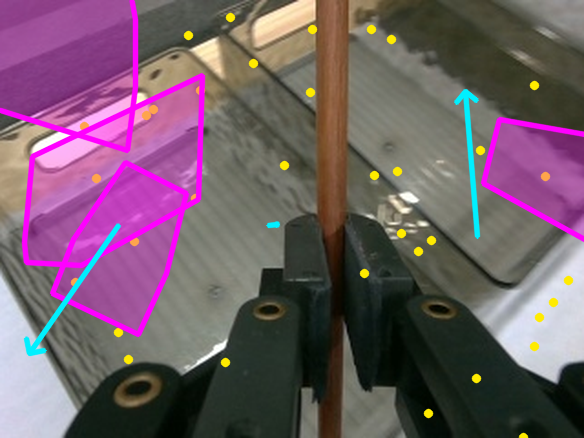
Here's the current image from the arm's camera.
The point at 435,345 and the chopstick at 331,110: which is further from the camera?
the chopstick at 331,110
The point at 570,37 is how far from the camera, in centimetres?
Roughly 40.2 centimeters.
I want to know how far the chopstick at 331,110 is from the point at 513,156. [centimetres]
Straight line: 29.6 centimeters.
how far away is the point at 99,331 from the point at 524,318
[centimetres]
27.4 centimeters
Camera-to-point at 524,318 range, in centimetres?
25.8 centimeters, roughly.
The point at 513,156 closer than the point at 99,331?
No
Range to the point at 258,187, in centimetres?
It's about 30.1 centimeters away.
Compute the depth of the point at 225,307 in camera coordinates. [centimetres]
Maybe 25.5 centimeters.
